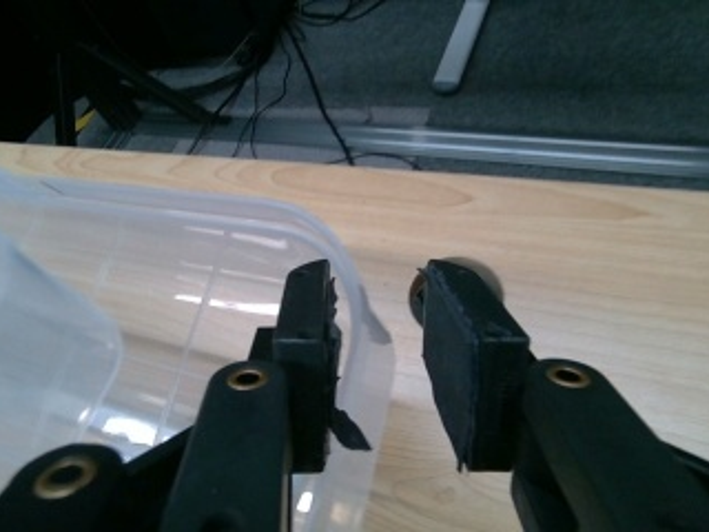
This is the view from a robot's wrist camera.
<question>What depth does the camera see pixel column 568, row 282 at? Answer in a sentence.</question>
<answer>The estimated depth of pixel column 568, row 282 from the camera is 25.2 cm.</answer>
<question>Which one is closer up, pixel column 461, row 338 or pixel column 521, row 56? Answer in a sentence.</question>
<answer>Depth-wise, of pixel column 461, row 338 and pixel column 521, row 56, the nearer is pixel column 461, row 338.</answer>
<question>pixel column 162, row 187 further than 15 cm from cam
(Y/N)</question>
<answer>Y</answer>
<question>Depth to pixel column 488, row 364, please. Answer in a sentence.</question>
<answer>The range from the camera to pixel column 488, row 364 is 7.3 cm.</answer>
